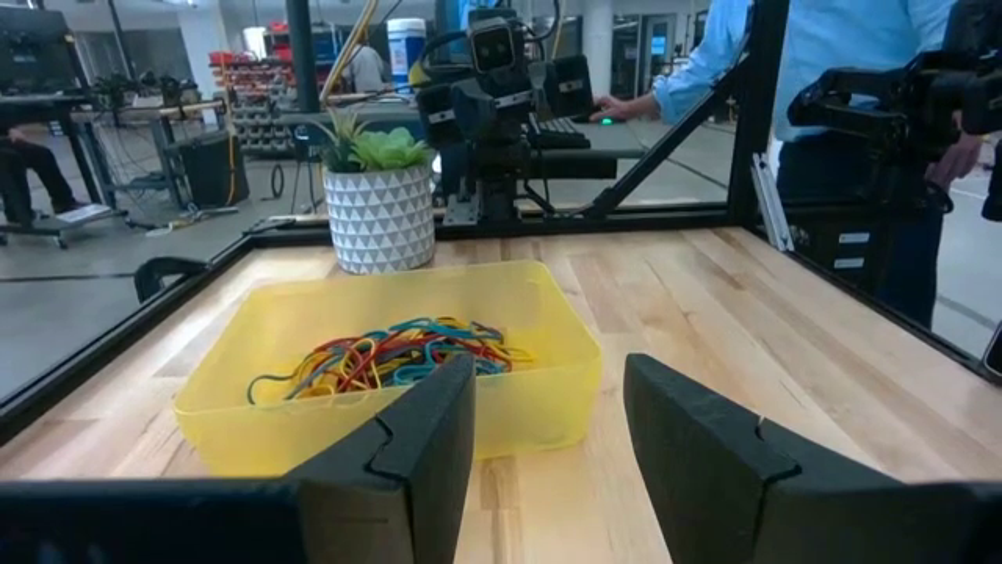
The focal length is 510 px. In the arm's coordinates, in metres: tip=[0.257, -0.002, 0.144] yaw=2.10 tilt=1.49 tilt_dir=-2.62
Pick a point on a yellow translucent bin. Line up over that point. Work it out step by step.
Yellow translucent bin: pixel (252, 441)
Spot straight below the gripper: below the image
Offset right in the image ≈ -0.146 m
Offset up in the image ≈ 0.115 m
Image right, in the arm's axes = (cos(yaw), sin(yaw)) = (cos(2.10), sin(2.10)) = (-0.505, 0.863)
Image up, in the arm's axes = (-sin(yaw), cos(yaw)) = (-0.863, -0.505)
Move = offset right × image right + offset up × image up = -0.146 × (-0.505, 0.863) + 0.115 × (-0.863, -0.505) = (-0.026, -0.184) m
New position = tip + move = (0.257, -0.002) + (-0.026, -0.184) = (0.231, -0.186) m
Distance to move = √((-0.026)² + (-0.184)²) = 0.186 m
Lined up before moving (within 0.02 m)? 0.186 ≥ 0.02, so no
